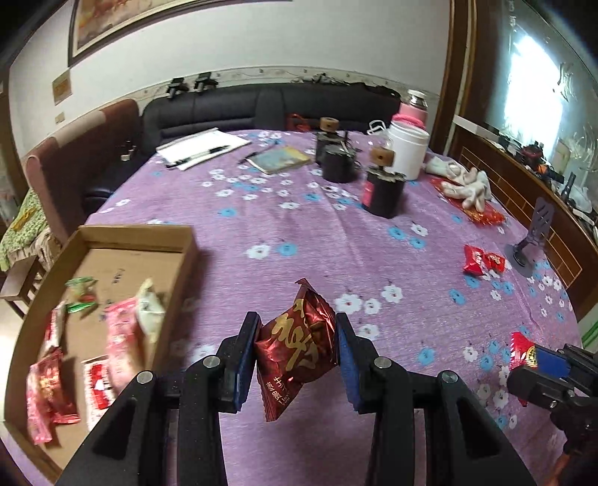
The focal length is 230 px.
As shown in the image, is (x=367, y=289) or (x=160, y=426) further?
(x=367, y=289)

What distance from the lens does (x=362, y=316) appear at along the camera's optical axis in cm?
20.3

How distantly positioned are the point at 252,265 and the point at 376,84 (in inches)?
66.99

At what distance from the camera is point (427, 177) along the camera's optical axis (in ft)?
1.407

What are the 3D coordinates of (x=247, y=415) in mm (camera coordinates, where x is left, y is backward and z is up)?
(35, -137, -115)

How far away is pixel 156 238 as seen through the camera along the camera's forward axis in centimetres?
22.6

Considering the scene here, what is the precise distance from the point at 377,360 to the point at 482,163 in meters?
1.326

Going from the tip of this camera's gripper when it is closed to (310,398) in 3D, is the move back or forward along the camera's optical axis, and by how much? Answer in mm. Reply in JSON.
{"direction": "forward", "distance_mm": 19}

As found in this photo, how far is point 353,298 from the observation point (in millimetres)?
216

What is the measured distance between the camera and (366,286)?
0.226 meters

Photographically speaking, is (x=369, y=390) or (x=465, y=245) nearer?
(x=369, y=390)

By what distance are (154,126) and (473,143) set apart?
192.3 centimetres

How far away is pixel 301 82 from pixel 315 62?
18.8 centimetres

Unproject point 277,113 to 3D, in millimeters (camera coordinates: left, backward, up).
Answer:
(108, -1152, 843)

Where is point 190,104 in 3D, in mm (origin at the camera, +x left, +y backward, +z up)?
(646, -1066, 938)

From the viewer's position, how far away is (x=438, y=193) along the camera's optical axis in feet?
1.266

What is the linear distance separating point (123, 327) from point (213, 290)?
0.318 ft

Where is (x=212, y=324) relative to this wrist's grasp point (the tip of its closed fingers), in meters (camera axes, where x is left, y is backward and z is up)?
(0.073, -0.058, -0.025)

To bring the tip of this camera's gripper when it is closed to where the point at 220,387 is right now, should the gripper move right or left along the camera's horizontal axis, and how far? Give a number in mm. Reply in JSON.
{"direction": "left", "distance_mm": 26}

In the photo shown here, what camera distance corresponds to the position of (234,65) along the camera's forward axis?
43.07 inches

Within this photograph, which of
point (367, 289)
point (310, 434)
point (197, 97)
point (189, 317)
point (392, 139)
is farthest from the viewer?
point (197, 97)

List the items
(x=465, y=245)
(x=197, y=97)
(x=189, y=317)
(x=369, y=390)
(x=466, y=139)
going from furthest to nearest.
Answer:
(x=197, y=97) > (x=466, y=139) > (x=465, y=245) > (x=189, y=317) > (x=369, y=390)

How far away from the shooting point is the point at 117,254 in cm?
23.2

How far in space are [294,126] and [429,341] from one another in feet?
3.681

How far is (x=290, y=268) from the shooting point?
239 millimetres

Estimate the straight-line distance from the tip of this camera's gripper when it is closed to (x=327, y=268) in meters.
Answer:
0.118

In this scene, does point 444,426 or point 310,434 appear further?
point 310,434
